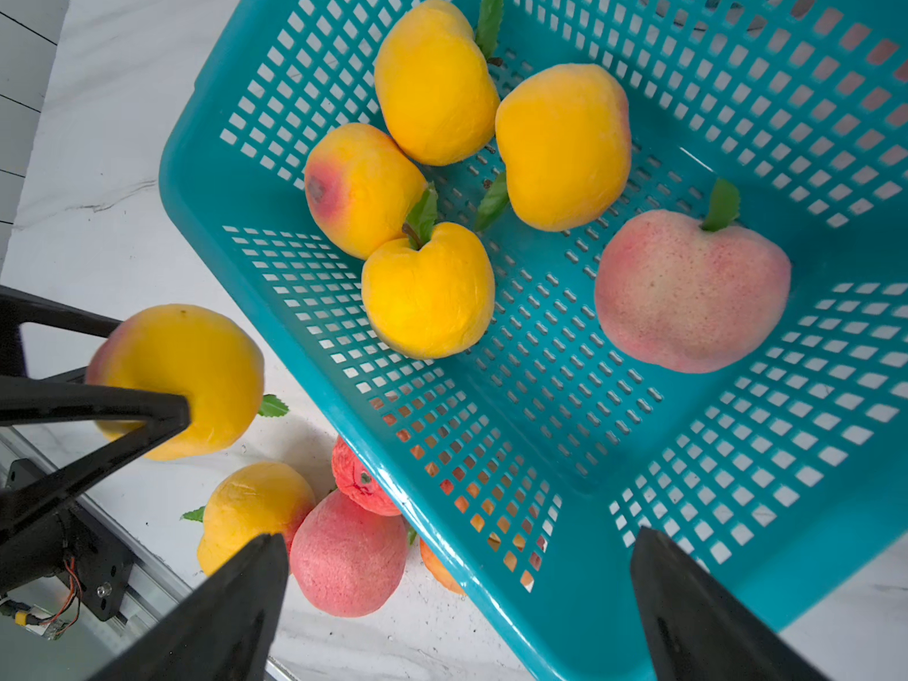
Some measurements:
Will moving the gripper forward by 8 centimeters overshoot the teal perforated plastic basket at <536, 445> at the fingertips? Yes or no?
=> no
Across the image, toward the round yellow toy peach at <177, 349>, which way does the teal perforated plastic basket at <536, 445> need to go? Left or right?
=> left
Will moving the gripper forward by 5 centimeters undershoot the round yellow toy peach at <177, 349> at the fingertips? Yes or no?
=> yes
